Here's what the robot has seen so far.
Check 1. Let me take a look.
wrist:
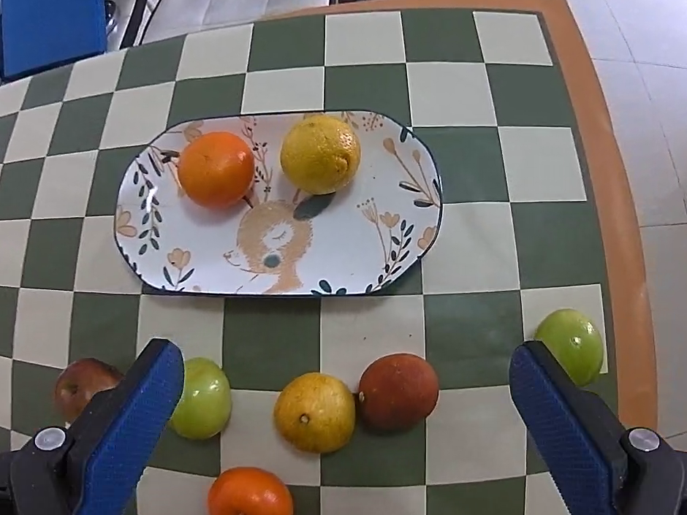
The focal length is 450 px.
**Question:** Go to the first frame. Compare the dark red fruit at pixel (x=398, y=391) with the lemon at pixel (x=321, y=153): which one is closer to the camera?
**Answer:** the dark red fruit

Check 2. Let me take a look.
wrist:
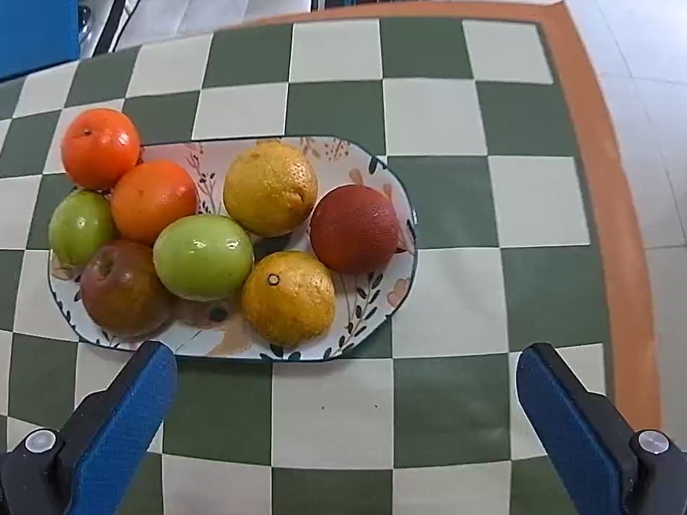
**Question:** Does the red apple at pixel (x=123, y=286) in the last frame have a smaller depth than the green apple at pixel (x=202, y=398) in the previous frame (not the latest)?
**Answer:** yes

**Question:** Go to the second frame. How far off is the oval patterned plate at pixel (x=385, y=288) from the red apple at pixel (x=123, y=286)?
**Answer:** 16.1 centimeters

